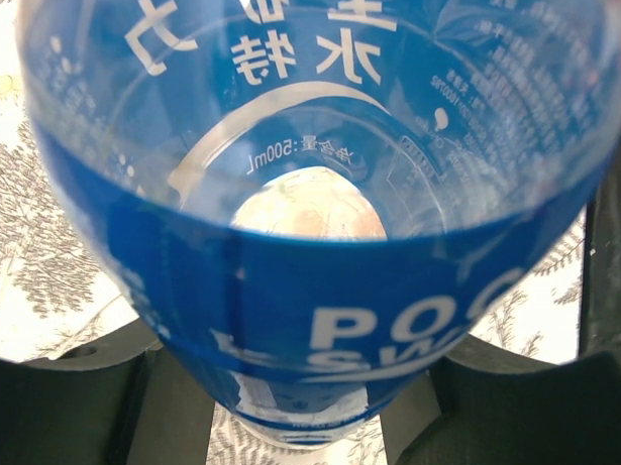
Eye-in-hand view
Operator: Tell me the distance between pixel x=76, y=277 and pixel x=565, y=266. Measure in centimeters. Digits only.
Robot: 26.0
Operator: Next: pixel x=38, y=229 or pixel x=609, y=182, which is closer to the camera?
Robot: pixel x=38, y=229
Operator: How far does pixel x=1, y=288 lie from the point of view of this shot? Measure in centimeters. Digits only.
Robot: 19.0
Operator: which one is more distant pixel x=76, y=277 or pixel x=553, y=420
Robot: pixel x=76, y=277
